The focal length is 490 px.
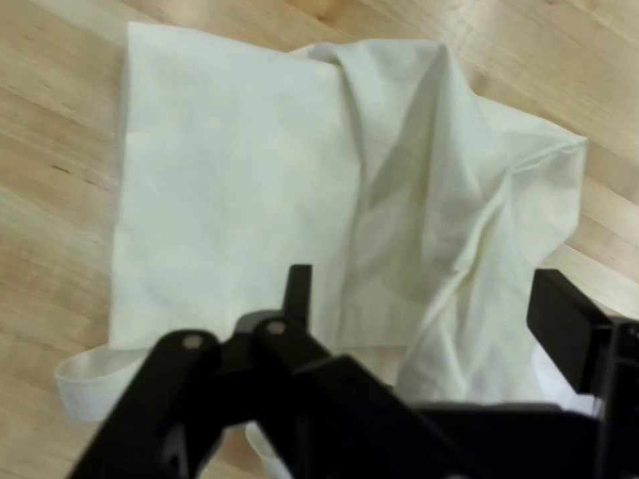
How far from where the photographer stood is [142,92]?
0.287 metres

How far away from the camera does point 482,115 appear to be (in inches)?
12.48

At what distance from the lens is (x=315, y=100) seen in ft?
0.976

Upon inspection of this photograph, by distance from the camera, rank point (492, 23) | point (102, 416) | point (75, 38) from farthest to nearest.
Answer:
point (492, 23)
point (75, 38)
point (102, 416)

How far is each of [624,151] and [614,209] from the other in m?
0.044

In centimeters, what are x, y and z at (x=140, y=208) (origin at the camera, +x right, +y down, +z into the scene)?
(-10.5, -1.8, 29.1)

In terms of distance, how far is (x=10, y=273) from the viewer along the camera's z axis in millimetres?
303

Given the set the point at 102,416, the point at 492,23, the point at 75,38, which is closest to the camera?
the point at 102,416

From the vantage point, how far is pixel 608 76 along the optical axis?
35.3 cm

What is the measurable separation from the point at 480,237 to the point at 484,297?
1.31 inches

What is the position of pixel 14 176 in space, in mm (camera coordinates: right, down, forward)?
(-183, -38, 301)

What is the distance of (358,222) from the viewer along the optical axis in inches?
12.48

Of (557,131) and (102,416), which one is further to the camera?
(557,131)

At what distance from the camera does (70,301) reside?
0.307 metres

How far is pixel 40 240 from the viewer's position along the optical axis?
304 millimetres

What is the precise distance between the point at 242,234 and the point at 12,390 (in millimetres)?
169

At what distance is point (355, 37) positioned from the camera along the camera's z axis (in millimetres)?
329

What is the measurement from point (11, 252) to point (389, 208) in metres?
0.233

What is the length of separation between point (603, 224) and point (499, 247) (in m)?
0.150

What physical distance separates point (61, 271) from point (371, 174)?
0.658 ft

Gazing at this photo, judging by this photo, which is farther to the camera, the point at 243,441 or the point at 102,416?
the point at 243,441

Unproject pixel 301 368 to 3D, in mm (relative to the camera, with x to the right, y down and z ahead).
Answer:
(-4, 25, 96)

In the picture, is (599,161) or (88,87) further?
(599,161)
